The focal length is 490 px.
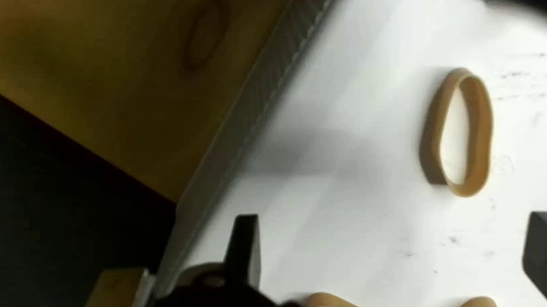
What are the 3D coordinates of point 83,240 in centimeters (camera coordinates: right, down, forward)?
(-13.5, 6.3, 35.8)

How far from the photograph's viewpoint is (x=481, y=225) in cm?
22.6

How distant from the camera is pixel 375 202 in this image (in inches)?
8.83

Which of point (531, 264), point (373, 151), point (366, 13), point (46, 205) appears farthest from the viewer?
point (46, 205)

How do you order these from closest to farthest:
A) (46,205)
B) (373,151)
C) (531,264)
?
(531,264)
(373,151)
(46,205)

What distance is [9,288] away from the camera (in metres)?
0.307

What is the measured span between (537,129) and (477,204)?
42 millimetres

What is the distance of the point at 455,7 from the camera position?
0.628ft

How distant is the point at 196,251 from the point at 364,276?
0.084m

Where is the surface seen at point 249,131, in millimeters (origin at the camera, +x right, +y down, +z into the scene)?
(-11, -10, 223)

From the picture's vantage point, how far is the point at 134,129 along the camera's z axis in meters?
0.388

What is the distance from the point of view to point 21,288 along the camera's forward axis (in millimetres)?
310

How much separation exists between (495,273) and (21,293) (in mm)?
276

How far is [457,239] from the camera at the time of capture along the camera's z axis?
0.229 metres

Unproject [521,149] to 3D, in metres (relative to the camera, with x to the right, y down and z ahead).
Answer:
(0.110, -0.002, 0.211)

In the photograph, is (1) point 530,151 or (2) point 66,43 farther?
(2) point 66,43

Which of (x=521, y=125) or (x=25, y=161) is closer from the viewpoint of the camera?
(x=521, y=125)

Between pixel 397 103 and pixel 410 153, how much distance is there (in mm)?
24

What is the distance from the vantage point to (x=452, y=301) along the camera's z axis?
24.3 centimetres

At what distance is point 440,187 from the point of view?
0.220m

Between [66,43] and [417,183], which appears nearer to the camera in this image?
[417,183]

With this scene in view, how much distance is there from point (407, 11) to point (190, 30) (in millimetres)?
204

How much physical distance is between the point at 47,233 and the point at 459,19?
297mm
